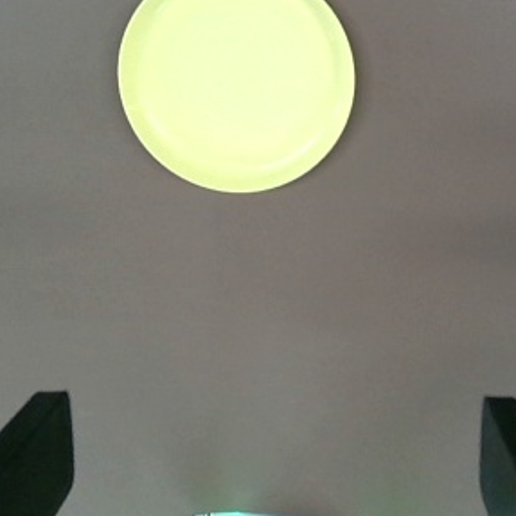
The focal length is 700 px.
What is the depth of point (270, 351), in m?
0.629
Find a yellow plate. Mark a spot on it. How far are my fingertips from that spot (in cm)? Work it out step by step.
Where the fingertips would meet: at (284, 414), depth ≈ 16.4 cm
Yellow plate: at (236, 58), depth ≈ 55.1 cm
Ahead = object depth − fingertip depth = 55.1 − 16.4 = 38.7 cm
Right of the fingertips ≈ -6.3 cm
Down from the fingertips ≈ -14.1 cm
Straight-line distance = √(ahead² + right² + down²) = √(38.7² + (-6.3)² + (-14.1)²) = 41.7 cm
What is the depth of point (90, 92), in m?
0.562
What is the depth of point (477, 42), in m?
0.551
